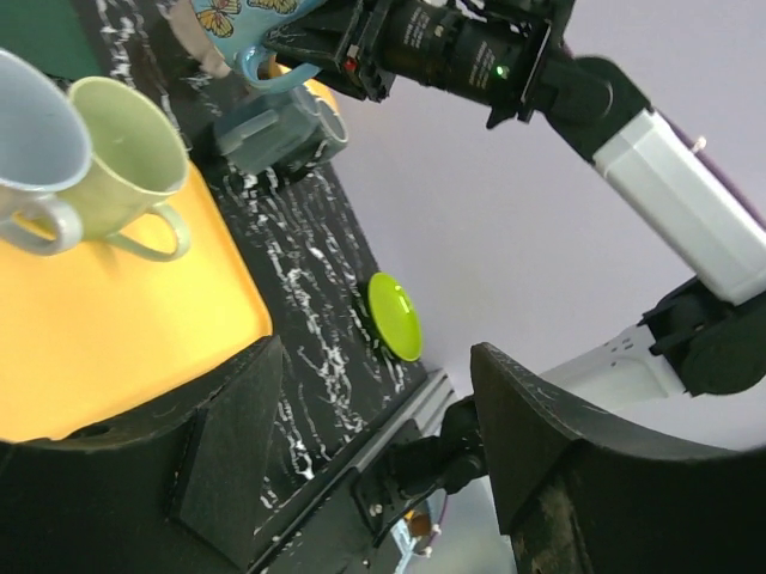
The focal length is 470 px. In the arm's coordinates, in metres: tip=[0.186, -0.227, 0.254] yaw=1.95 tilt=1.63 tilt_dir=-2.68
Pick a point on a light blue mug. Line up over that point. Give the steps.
Light blue mug: pixel (237, 24)
Where the gripper would land: left of the picture
Offset right in the picture ≈ -0.077 m (measured in the arm's xy plane; from this camera angle, the point appears right of the landing spot)
Offset up in the picture ≈ 0.330 m
Picture right, in the arm's axes = (cos(yaw), sin(yaw)) = (cos(1.95), sin(1.95)) = (-0.370, 0.929)
Picture up, in the arm's axes = (-sin(yaw), cos(yaw)) = (-0.929, -0.370)
Move = offset right * picture right + offset up * picture up = -0.077 * (-0.370, 0.929) + 0.330 * (-0.929, -0.370) = (-0.278, -0.194) m
Goal = tip + move = (0.186, -0.227) + (-0.278, -0.194) = (-0.092, -0.421) m
Distance to move = sqrt((-0.278)^2 + (-0.194)^2) = 0.339 m
Lined up before the move (within 0.02 m)? 0.339 >= 0.02, so no
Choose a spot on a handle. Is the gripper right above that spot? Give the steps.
Handle: pixel (163, 212)
Where the gripper would land: left of the picture
Offset right in the picture ≈ -0.030 m (measured in the arm's xy plane; from this camera angle, the point appears right of the landing spot)
Offset up in the picture ≈ 0.180 m
Picture right, in the arm's axes = (cos(yaw), sin(yaw)) = (cos(1.95), sin(1.95)) = (-0.370, 0.929)
Picture up, in the arm's axes = (-sin(yaw), cos(yaw)) = (-0.929, -0.370)
Move = offset right * picture right + offset up * picture up = -0.030 * (-0.370, 0.929) + 0.180 * (-0.929, -0.370) = (-0.156, -0.094) m
Goal = tip + move = (0.186, -0.227) + (-0.156, -0.094) = (0.030, -0.321) m
Distance to move = sqrt((-0.156)^2 + (-0.094)^2) = 0.182 m
Lined up (within 0.02 m)? 0.182 >= 0.02, so no
